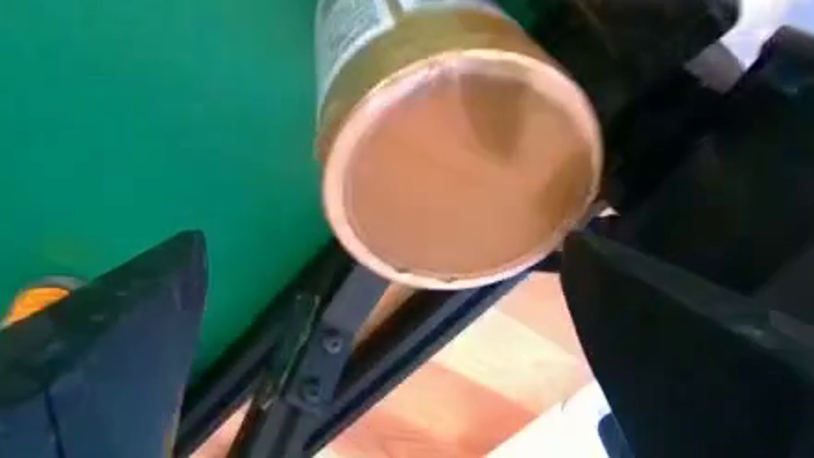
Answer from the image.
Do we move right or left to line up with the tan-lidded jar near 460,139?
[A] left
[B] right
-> B
